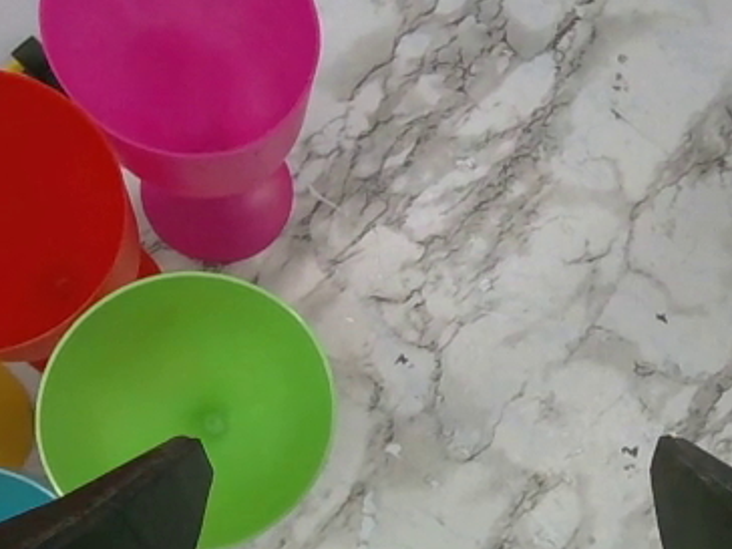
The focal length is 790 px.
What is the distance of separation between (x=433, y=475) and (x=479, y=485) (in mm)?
26

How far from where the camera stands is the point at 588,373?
0.424 meters

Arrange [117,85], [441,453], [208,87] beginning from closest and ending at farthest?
1. [117,85]
2. [208,87]
3. [441,453]

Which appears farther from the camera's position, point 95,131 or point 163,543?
point 95,131

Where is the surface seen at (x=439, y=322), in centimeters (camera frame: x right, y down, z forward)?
(4.0, 2.6, 42.0)

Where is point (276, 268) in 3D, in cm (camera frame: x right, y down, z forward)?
(-4.5, -0.2, 41.6)

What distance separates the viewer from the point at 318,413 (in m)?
0.254

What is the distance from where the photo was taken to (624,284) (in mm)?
437

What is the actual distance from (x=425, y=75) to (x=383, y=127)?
0.131 ft

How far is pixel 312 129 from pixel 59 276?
0.509 feet

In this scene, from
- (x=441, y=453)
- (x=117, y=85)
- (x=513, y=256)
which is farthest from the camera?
(x=513, y=256)

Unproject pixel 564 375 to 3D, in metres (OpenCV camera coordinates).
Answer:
(0.109, 0.055, 0.422)

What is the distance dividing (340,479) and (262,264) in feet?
0.383

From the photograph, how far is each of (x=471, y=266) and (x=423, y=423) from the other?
89mm

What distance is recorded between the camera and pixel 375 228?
0.427m

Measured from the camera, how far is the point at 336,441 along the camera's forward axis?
40.0cm

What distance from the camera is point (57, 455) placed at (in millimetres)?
236

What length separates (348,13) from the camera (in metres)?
0.451

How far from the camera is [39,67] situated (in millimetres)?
386

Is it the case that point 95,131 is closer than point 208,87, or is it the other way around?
point 95,131

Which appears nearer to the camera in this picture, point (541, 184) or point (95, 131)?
point (95, 131)

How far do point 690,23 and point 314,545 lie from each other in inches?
14.91

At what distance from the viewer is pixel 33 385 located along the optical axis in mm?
389
